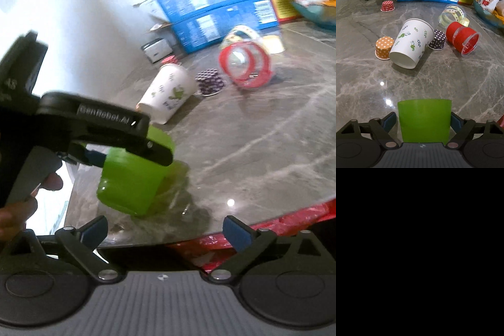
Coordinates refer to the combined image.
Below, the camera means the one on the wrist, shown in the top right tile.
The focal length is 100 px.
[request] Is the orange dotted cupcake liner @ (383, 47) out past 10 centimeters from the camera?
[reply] Yes.
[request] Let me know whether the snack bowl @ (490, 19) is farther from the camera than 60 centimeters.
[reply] No.
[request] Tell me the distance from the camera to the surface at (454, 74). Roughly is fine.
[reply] Around 22 centimeters.
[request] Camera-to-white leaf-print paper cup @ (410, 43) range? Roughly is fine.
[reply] Around 16 centimeters.
